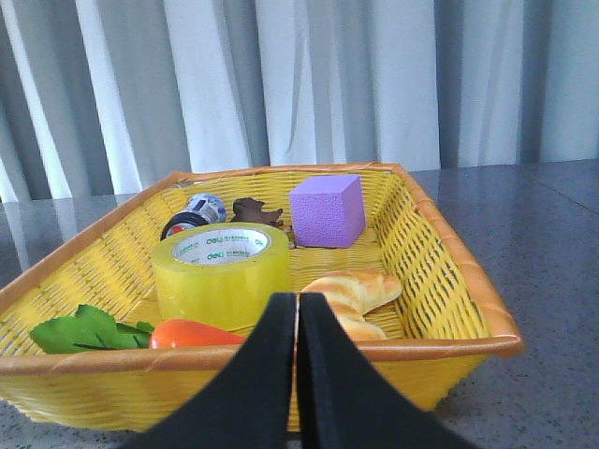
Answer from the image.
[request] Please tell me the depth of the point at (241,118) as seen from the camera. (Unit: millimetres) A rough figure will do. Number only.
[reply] 748
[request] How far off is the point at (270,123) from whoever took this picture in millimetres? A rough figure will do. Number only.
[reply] 750
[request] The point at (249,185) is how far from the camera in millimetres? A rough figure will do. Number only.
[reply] 569
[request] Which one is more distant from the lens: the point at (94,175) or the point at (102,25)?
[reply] point at (94,175)
